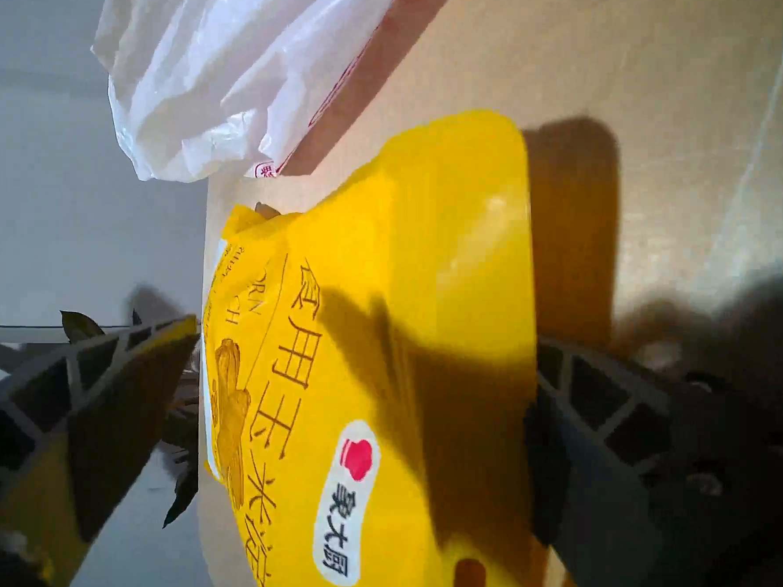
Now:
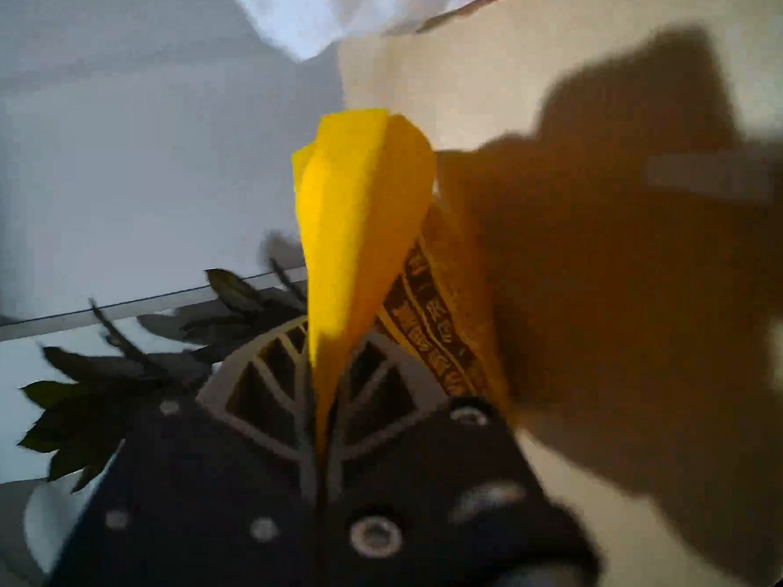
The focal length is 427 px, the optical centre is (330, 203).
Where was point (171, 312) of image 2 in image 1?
[17, 346]
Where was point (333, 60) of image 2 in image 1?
hidden
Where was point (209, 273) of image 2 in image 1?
[65, 315]
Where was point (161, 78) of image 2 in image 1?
[71, 108]
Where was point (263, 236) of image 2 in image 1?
[132, 289]
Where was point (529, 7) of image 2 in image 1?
[298, 192]
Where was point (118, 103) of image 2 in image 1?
[22, 121]
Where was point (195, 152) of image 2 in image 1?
[86, 188]
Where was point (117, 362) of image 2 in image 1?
out of view
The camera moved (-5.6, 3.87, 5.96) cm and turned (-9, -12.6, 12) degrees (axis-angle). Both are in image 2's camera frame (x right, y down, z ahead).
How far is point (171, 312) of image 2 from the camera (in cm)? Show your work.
Match in image 1: (17, 346)
Lens distortion: too large to triangulate
Depth ≈ 129.0 cm
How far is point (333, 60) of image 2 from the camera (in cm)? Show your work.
Match in image 1: hidden, so can't triangulate
Depth ≈ 154.9 cm
